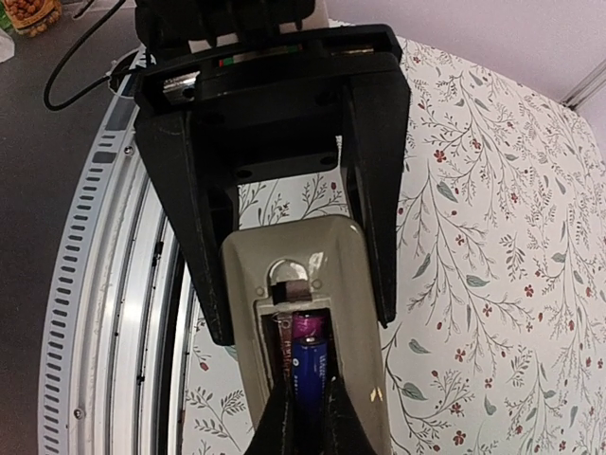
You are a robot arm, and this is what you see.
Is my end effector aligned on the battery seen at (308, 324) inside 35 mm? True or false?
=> true
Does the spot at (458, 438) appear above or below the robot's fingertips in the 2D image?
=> below
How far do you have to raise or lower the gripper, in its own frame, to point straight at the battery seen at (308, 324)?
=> 21 mm up
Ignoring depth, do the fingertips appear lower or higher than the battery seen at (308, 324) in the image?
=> lower
